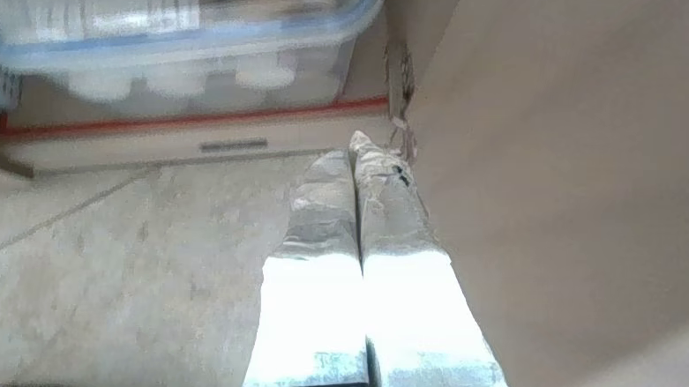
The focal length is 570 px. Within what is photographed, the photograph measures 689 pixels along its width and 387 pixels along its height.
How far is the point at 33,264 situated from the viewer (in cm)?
68.0

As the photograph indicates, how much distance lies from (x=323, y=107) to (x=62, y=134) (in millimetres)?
287

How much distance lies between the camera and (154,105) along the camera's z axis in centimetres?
59.4

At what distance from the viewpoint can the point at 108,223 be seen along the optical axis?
693 millimetres

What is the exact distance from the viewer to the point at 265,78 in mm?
542

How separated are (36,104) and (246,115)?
0.247 m

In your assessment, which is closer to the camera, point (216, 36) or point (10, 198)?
point (216, 36)

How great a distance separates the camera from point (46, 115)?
24.69 inches

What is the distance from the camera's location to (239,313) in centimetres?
67.8

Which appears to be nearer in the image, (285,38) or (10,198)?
(285,38)

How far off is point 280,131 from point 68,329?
357mm

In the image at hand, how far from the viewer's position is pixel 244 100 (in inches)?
23.53

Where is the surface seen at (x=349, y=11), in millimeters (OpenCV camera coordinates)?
(3, -130, 407)

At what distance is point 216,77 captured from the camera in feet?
1.771

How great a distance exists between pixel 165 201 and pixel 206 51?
327 mm

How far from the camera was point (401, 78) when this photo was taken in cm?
52.7

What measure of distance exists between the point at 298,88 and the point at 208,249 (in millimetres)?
238

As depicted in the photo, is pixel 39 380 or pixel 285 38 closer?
pixel 285 38

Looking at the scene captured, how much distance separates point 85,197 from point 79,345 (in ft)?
0.594

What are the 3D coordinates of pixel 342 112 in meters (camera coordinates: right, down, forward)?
(-0.003, -0.086, 0.604)

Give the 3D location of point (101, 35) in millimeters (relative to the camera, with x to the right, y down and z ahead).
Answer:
(-181, -118, 411)
